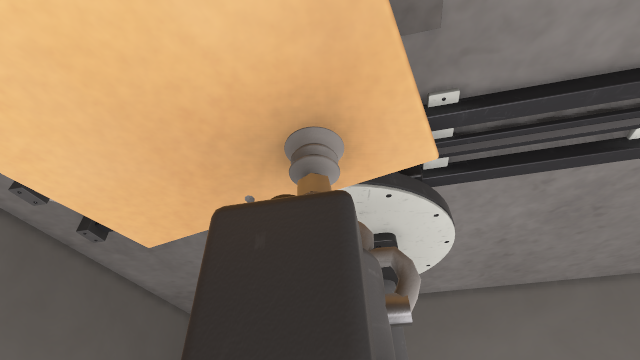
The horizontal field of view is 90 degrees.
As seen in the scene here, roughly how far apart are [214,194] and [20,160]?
81mm

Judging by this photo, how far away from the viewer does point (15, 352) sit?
2.898 feet

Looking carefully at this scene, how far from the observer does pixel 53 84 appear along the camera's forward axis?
0.109m

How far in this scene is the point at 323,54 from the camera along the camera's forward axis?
101 millimetres

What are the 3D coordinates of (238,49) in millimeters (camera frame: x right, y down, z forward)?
(-25, -41, 100)

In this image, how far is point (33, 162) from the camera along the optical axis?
13.9 cm

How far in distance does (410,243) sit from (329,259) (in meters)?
0.574

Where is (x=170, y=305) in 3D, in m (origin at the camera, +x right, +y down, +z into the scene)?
(-0.724, 0.608, 1.555)

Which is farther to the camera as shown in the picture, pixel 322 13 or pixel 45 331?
pixel 45 331

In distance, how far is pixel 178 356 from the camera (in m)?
1.559

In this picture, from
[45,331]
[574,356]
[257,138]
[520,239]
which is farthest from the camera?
[574,356]

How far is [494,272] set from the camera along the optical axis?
54.05 inches

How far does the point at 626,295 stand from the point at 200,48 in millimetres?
1942

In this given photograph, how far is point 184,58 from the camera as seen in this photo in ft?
0.334

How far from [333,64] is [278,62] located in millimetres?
18

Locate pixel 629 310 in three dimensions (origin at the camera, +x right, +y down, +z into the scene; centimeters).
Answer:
(129.9, 54.8, 134.7)

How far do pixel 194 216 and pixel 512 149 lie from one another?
805mm

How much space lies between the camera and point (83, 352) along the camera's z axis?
42.48 inches

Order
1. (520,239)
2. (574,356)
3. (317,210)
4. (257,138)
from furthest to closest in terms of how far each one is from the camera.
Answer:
(574,356) → (520,239) → (257,138) → (317,210)

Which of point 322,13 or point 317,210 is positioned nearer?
point 317,210

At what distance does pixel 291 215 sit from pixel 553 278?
179.6cm

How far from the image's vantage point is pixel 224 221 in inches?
2.66

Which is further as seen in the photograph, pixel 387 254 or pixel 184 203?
pixel 184 203
